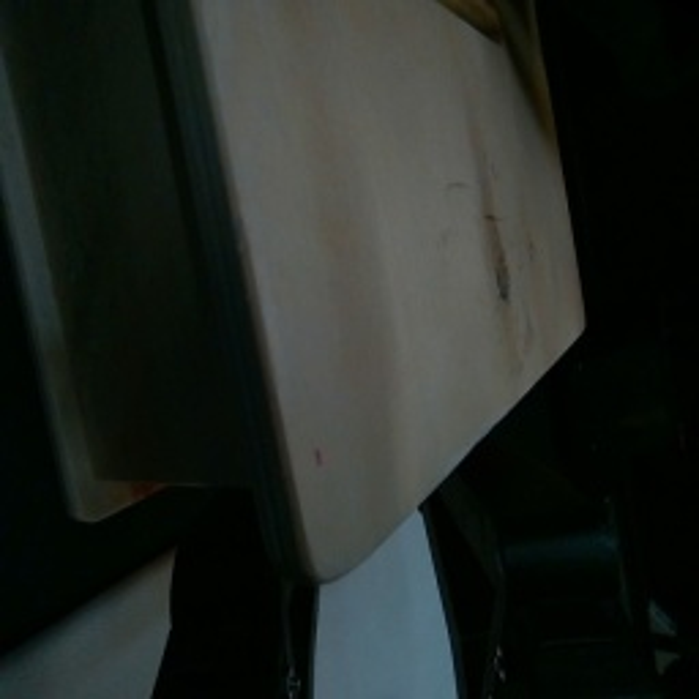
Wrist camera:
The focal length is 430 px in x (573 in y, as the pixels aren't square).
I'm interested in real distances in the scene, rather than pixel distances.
Point (282, 599) and point (653, 353) are 55.4 cm apart.
From the viewpoint of this photo, point (143, 342) is 9.2 cm away.
The depth of point (279, 517) is 5.6 cm.
Of point (653, 353) and point (402, 312), the one sitting further away is point (653, 353).
Point (282, 599) has a depth from the camera of 7.1 cm.
